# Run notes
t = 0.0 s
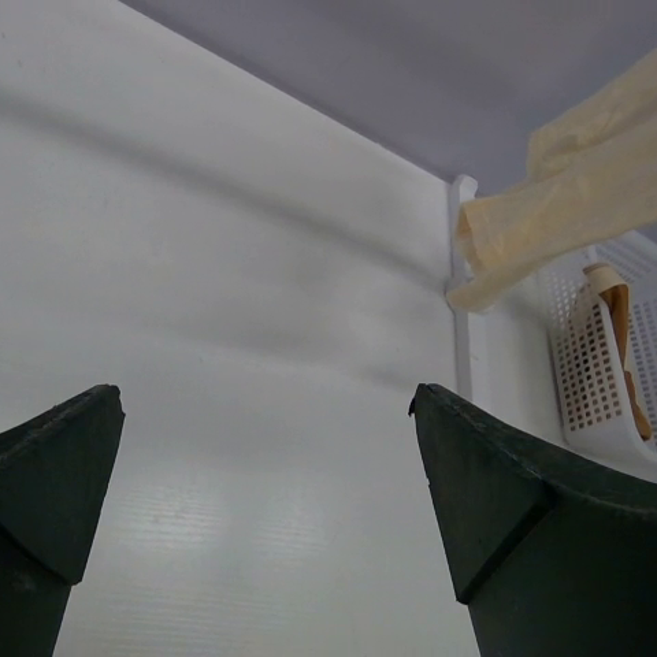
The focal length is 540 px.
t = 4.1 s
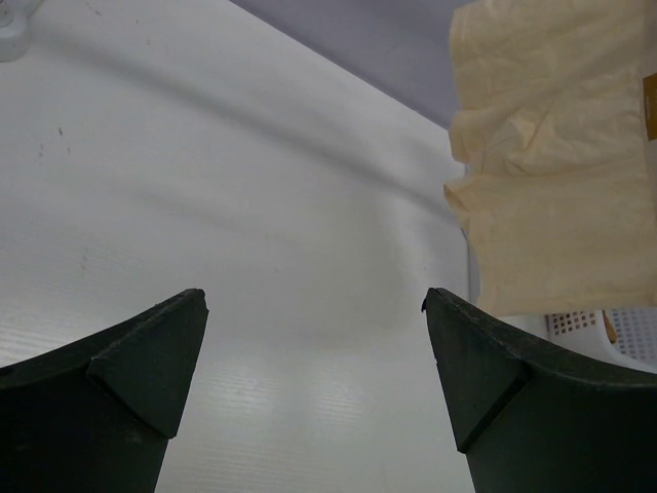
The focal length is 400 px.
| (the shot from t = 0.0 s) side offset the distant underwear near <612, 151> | Right: 23 cm |
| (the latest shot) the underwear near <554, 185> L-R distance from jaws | Right: 22 cm |
